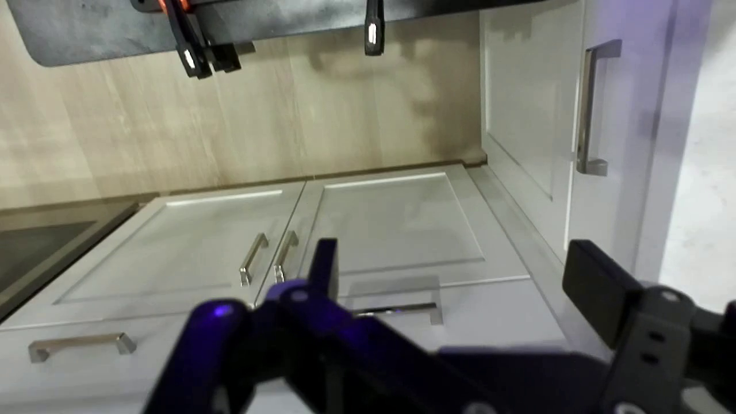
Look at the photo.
Input: How far does the point at (9,359) lie from the point of view of this shot? Use a full sentence.
Output: The distance from the camera to the point at (9,359) is 66.1 centimeters.
Input: Estimate the camera's range to the point at (270,106). Use a full sentence.
Output: In this image, the depth of the point at (270,106) is roughly 111.8 centimeters.
Input: 60 centimeters — is the point at (422,58) closer than that to the camera? Answer yes or no.
Output: No
Input: Compute the depth of the point at (559,80) in camera coordinates. Use a full sentence.
Output: Looking through the camera, the point at (559,80) is about 60.6 centimeters away.
Input: Between the point at (411,186) and the point at (622,209), which is nearer the lens? Use a full sentence.
Output: When the point at (622,209) and the point at (411,186) are compared by distance to the camera, the closer is the point at (622,209).
